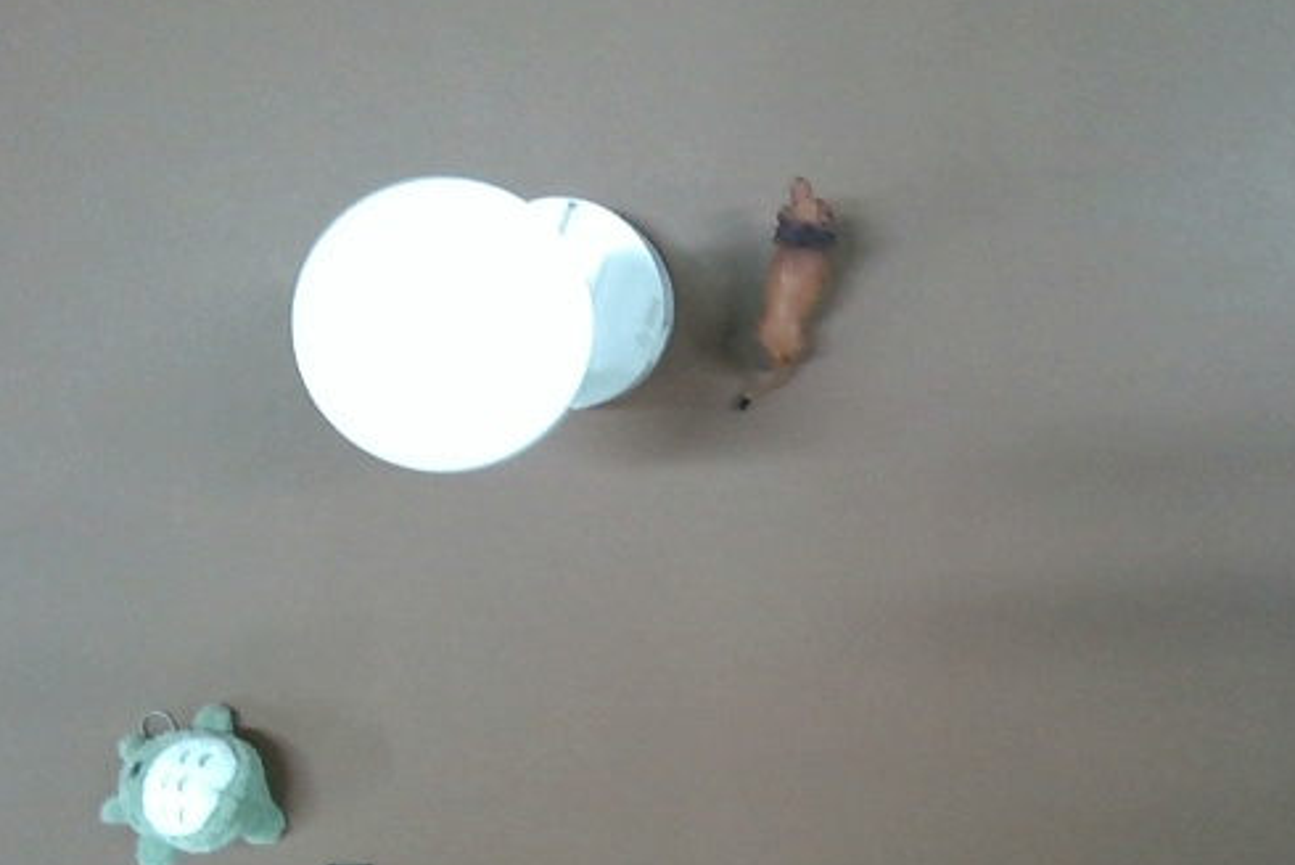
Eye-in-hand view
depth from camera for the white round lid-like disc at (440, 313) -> 0.395 m
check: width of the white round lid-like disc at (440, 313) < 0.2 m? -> Yes
